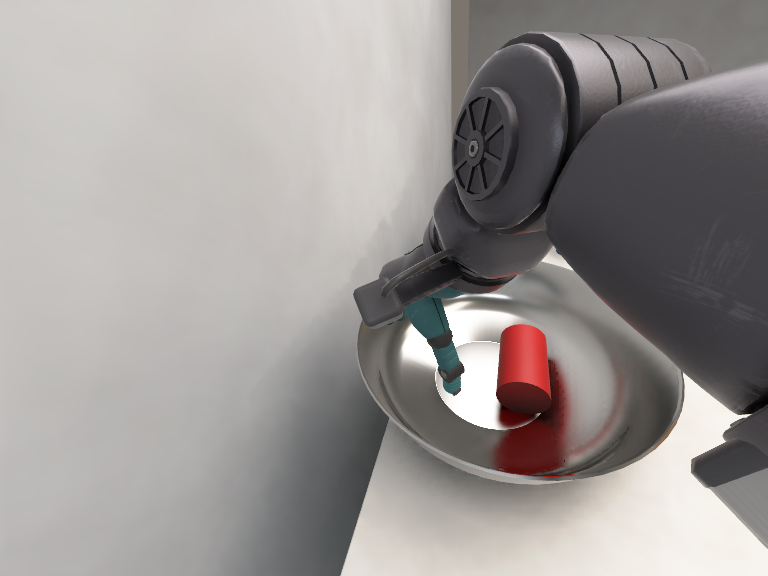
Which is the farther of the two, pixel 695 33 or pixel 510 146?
pixel 695 33

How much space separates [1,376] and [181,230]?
0.161m

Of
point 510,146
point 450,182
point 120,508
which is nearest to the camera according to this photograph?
point 510,146

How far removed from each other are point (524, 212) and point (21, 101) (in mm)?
309

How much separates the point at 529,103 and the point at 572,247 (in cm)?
4.5

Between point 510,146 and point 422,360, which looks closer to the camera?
point 510,146

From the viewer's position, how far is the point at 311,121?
488mm

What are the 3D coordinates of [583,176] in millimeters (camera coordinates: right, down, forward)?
(52, -29, 76)

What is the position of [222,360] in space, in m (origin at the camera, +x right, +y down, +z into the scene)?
(-0.193, 0.086, 0.350)

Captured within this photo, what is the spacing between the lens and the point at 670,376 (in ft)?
0.917

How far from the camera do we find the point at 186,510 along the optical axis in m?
0.319

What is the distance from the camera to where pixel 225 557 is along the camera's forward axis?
0.375 metres

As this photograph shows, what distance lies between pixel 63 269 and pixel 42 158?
7.6 cm

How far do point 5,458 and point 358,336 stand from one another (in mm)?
285

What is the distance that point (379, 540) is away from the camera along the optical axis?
11.41 inches

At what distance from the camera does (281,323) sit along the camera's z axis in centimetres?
44.9

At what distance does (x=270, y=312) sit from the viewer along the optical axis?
42.4 centimetres

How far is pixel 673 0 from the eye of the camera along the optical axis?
2889 mm

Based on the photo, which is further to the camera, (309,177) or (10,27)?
(309,177)

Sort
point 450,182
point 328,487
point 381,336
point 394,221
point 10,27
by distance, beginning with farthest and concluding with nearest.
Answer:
point 394,221 > point 328,487 > point 381,336 > point 10,27 > point 450,182

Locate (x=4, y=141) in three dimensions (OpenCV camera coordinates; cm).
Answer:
(-23.7, -9.1, 18.3)

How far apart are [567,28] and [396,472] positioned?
15.231 feet

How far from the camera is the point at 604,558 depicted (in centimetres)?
25.8
